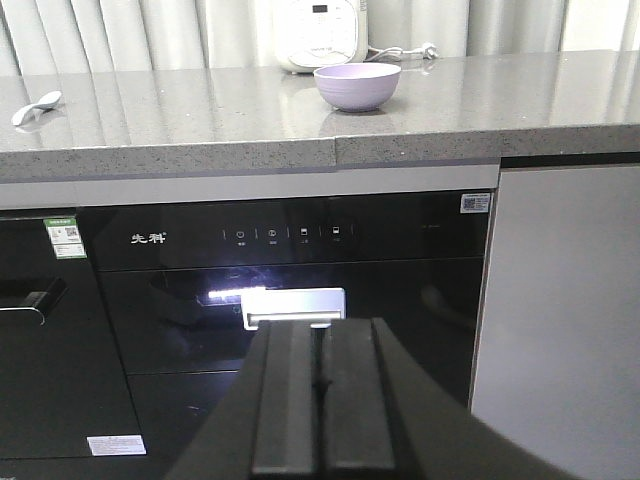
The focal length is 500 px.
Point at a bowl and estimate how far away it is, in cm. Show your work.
Position in the image: (354, 87)
Edge pixels: (317, 87), (395, 87)
Size in pixels = 395 - 317 = 78 px
True size ≈ 11.6 cm
Distance = focal length · true size / size in pixels = 500 · 11.6 / 78 = 74.4 cm
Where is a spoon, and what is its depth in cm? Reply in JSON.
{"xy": [50, 99], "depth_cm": 87.6}
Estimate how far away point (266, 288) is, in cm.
77.7
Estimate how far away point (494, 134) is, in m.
0.656
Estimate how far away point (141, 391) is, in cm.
86.8
